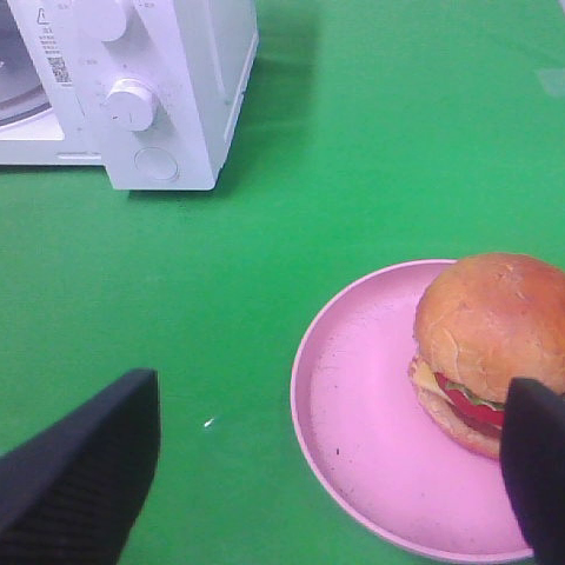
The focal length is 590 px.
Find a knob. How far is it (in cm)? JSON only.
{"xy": [131, 105], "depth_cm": 43.9}
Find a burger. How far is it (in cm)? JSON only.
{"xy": [503, 317], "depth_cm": 31.6}
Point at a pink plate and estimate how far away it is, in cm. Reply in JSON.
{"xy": [424, 493], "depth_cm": 34.3}
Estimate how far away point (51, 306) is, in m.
0.458
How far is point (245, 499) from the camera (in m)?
0.347
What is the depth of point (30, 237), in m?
0.512
